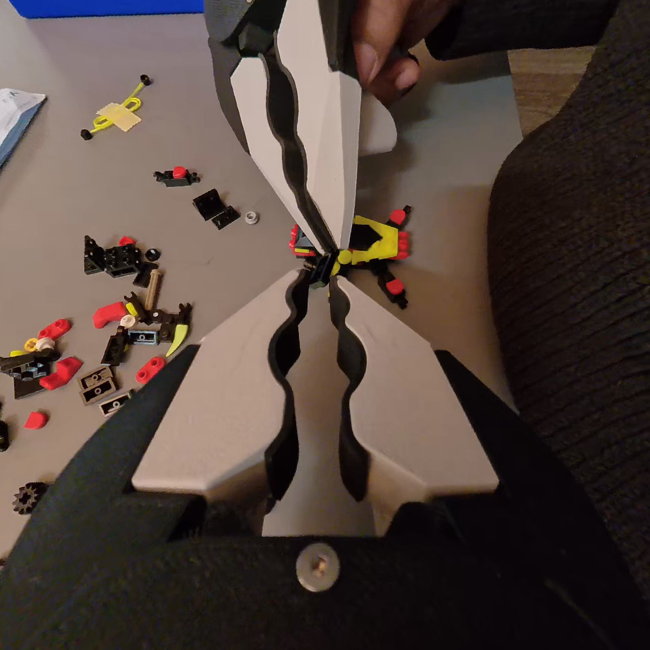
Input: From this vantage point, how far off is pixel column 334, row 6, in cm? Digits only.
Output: 12.8
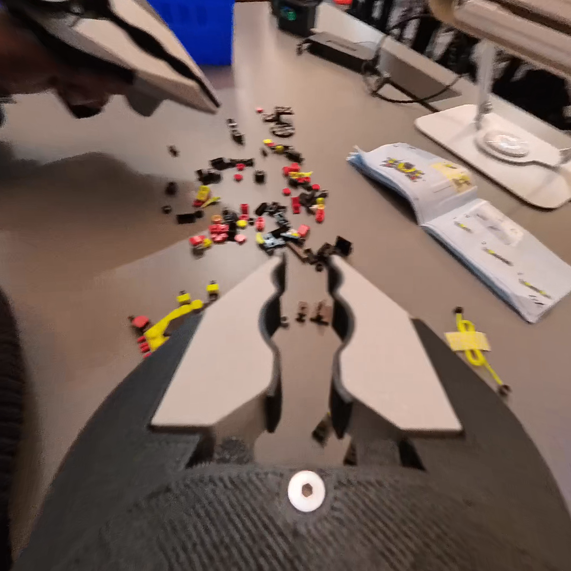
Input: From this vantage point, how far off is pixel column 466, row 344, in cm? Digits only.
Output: 22.7
